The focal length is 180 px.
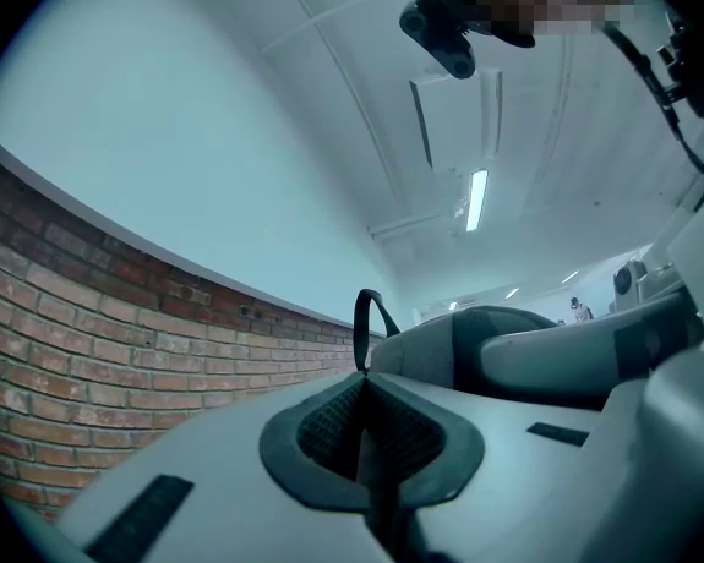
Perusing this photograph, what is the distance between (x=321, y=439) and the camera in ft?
0.22

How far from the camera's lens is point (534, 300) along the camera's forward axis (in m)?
3.44

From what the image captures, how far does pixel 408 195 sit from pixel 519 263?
260.3 centimetres

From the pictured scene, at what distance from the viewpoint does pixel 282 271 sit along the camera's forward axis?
2.640 ft

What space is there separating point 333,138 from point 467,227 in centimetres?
217.0

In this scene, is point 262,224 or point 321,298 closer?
point 262,224

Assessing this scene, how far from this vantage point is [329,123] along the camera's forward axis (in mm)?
1414

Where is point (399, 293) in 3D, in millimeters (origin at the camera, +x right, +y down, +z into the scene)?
(942, 230, 3584)

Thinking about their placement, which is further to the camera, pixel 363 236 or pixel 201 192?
pixel 363 236

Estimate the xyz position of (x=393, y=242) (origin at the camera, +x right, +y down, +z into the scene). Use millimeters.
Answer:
(697, -654, 3042)

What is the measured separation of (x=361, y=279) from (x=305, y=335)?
0.89 metres

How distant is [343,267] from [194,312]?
1058mm

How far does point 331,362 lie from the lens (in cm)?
121.0

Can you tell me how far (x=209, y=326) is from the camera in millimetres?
572

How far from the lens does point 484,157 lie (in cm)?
136.6

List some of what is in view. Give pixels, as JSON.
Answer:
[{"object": "bag", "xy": [481, 337]}]

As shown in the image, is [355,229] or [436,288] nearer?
[355,229]

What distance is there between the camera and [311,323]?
1.13m
